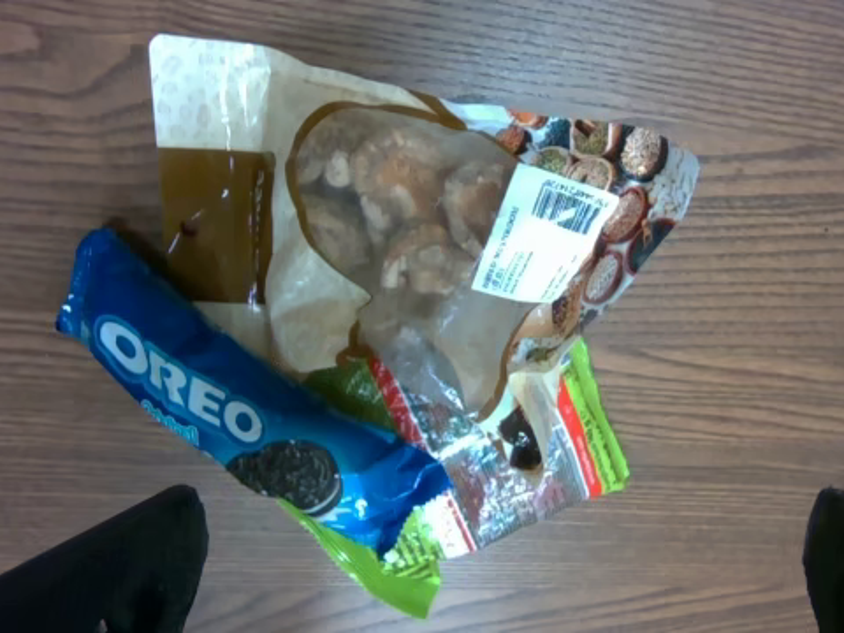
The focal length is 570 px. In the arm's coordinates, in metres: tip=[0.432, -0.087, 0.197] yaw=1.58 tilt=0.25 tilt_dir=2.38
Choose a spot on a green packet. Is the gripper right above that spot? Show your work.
Green packet: pixel (502, 498)
Where the gripper would land: (440, 319)
Error right in the picture: about 0.032 m
Error up in the picture: about -0.107 m
Picture right, in the arm's axes = (cos(yaw), sin(yaw)) = (cos(1.58), sin(1.58)) = (-0.009, 1.000)
Picture up, in the arm's axes = (-sin(yaw), cos(yaw)) = (-1.000, -0.009)
Move = error right * picture right + error up * picture up = 0.032 * (-0.009, 1.000) + (-0.107) * (-1.000, -0.009) = (0.107, 0.033) m
Target = tip + move = (0.432, -0.087) + (0.107, 0.033) = (0.539, -0.054) m
Length of the move = sqrt(0.107^2 + 0.033^2) = 0.112 m
Lined up (within 0.02 m)? 0.112 >= 0.02, so no
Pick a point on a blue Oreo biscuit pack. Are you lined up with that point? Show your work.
Blue Oreo biscuit pack: pixel (310, 456)
Where the gripper would land: (440, 319)
Error right in the picture: about -0.052 m
Error up in the picture: about -0.058 m
Picture right, in the arm's axes = (cos(yaw), sin(yaw)) = (cos(1.58), sin(1.58)) = (-0.009, 1.000)
Picture up, in the arm's axes = (-sin(yaw), cos(yaw)) = (-1.000, -0.009)
Move = error right * picture right + error up * picture up = -0.052 * (-0.009, 1.000) + (-0.058) * (-1.000, -0.009) = (0.058, -0.051) m
Target = tip + move = (0.432, -0.087) + (0.058, -0.051) = (0.490, -0.138) m
Length of the move = sqrt(0.058^2 + (-0.051)^2) = 0.077 m
Lined up (within 0.02 m)? 0.077 >= 0.02, so no
